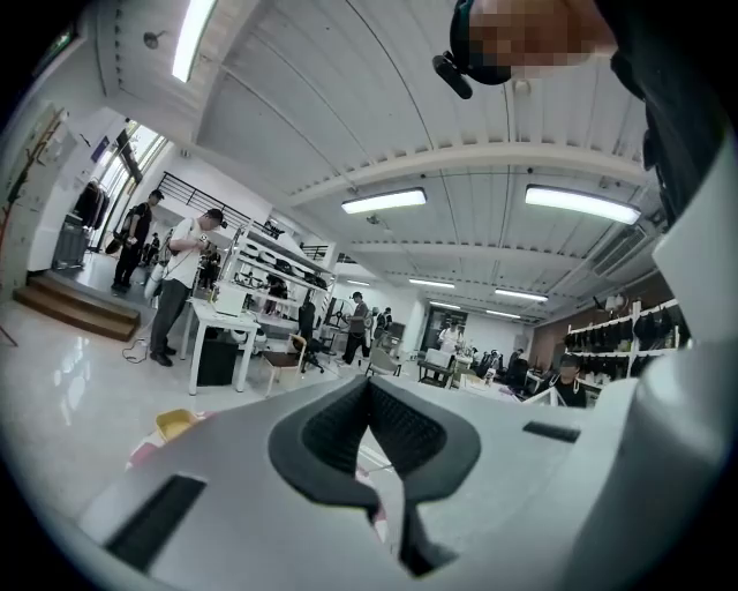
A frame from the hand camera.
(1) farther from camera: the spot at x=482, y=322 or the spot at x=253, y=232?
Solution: the spot at x=482, y=322
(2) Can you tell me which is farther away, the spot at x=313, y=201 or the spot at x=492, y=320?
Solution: the spot at x=492, y=320
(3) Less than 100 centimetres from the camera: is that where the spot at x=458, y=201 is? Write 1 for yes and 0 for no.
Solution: 0
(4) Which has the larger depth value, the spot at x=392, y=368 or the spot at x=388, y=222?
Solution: the spot at x=388, y=222
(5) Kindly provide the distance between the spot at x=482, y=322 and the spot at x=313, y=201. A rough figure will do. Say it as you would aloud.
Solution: five hundred seventy-seven centimetres
